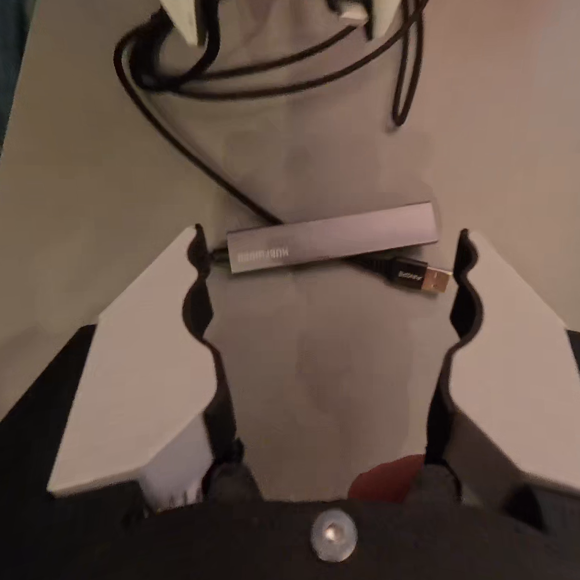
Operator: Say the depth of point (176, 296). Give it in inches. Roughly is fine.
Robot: It's roughly 4 inches from the lens.
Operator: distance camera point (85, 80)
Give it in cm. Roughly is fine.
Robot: 23 centimetres from the camera.
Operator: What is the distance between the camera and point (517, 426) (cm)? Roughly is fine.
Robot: 6 centimetres or so.
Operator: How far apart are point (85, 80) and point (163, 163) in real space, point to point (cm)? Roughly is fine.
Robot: Roughly 7 centimetres in a straight line.
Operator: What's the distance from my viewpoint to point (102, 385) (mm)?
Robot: Approximately 79 millimetres.
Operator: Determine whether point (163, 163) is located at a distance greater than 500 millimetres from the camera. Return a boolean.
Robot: false
